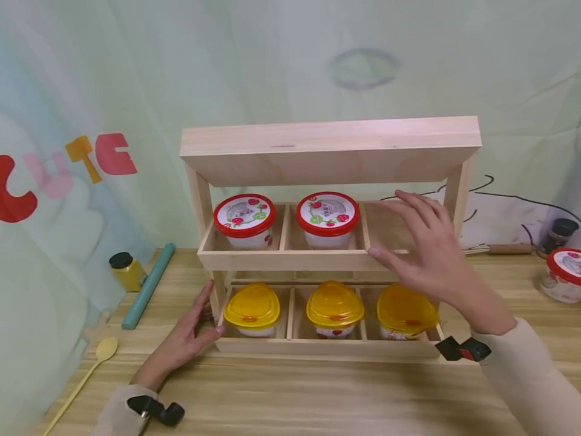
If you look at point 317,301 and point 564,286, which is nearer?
point 317,301

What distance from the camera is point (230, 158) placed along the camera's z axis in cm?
41.3

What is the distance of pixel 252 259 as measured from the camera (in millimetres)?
454

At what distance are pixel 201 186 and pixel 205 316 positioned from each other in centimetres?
30.6

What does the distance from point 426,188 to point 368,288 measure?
0.902ft

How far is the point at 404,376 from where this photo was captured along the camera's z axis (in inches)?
18.84

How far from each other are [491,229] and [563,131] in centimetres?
26.1

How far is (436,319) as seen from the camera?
47.4 centimetres

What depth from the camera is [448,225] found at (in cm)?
38.4

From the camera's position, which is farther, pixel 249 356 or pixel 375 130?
pixel 249 356

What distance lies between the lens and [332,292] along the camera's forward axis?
0.507m

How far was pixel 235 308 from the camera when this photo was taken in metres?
0.500

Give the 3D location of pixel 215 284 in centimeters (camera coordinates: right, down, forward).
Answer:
(-13.6, 13.5, 54.0)

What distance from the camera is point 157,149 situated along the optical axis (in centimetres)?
61.2

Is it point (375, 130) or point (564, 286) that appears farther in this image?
point (564, 286)

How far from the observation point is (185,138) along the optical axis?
406mm

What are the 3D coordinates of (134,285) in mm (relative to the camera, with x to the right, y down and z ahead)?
(-341, 162, 648)

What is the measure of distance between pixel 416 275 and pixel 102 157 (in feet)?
2.034

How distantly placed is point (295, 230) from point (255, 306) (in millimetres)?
158

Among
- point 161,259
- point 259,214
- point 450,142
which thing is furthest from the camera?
point 161,259

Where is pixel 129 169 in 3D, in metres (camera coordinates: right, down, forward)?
(-0.339, -0.113, 0.624)

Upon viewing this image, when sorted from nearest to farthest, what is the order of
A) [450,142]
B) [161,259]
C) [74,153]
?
[450,142] < [74,153] < [161,259]

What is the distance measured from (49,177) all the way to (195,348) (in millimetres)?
388
